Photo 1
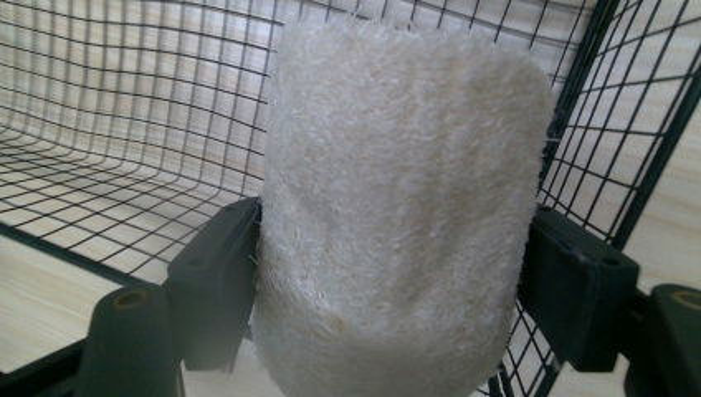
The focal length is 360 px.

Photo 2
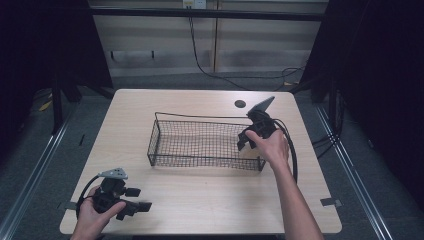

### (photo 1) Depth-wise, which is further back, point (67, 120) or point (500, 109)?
Point (67, 120).

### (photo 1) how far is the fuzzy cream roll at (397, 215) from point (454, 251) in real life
1.3 cm.

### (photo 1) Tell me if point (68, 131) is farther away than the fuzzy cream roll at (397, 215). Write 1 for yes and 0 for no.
1

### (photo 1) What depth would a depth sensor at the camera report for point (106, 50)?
20.3 cm.

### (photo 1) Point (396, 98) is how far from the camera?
5.9 cm.

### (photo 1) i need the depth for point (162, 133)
20.4 cm.

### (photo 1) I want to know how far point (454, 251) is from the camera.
6.8 cm.

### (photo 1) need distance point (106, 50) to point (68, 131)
6.0 cm.

